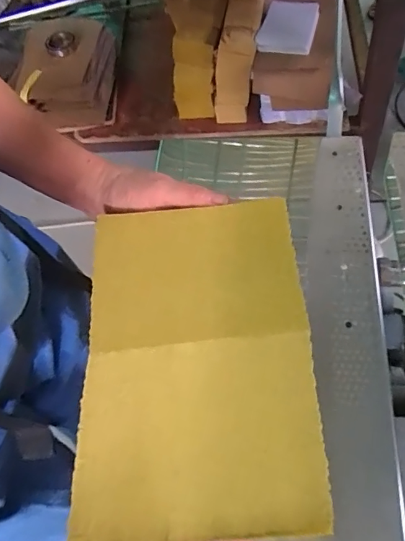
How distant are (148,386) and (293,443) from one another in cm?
10.4

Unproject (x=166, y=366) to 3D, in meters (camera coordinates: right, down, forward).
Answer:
(-0.024, 0.064, 0.340)

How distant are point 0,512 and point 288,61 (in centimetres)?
84.2

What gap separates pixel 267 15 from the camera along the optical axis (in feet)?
2.984

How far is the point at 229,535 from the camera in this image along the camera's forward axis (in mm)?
296

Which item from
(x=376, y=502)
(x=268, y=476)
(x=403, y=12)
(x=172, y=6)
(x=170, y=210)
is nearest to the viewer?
(x=268, y=476)

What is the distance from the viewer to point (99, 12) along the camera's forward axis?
1253 mm

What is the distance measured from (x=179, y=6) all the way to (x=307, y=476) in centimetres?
119.3

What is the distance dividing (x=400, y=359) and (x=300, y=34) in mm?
672

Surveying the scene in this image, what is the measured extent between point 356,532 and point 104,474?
0.504m

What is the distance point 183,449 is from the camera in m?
0.318

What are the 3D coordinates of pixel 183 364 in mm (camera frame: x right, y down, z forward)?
(-12, 64, 339)

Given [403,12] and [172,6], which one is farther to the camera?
[172,6]

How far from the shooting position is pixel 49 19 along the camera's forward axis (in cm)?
125.6

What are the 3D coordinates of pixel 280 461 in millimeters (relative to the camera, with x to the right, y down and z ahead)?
(51, 118, 306)

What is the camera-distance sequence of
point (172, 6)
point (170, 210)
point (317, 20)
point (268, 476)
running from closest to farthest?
point (268, 476)
point (170, 210)
point (317, 20)
point (172, 6)

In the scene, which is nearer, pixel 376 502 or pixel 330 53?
pixel 376 502

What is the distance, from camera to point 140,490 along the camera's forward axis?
312mm

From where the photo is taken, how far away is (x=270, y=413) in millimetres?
320

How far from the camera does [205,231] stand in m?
0.378

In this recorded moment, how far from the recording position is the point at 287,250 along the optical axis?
0.355m

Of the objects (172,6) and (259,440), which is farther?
(172,6)

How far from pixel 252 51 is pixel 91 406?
31.51 inches
